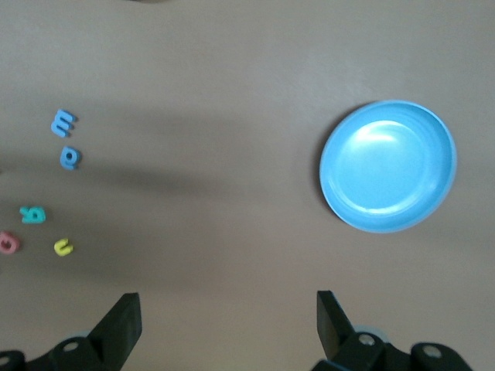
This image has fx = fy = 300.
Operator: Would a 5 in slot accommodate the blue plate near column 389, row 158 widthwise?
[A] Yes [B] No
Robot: [B] No
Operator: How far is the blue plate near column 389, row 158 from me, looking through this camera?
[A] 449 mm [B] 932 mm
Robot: [A] 449 mm
